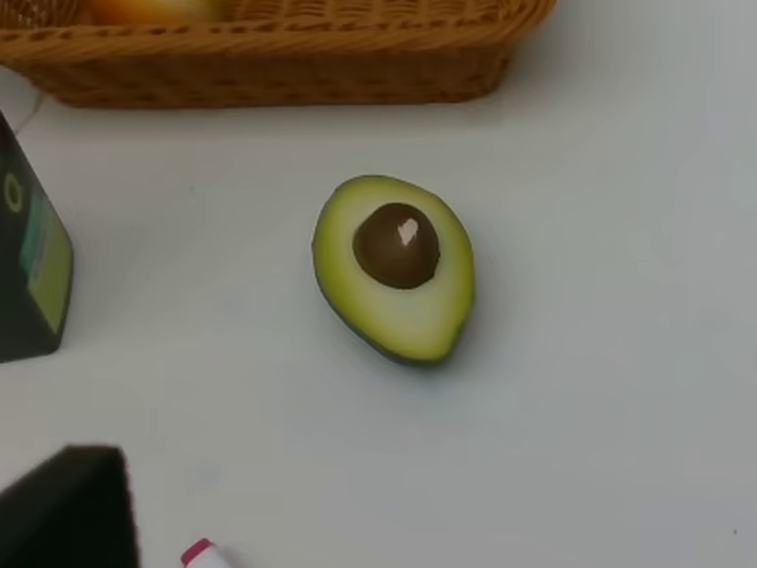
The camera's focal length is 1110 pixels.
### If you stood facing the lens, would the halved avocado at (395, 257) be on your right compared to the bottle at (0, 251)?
no

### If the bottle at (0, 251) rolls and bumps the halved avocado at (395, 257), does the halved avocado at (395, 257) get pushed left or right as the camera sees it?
right

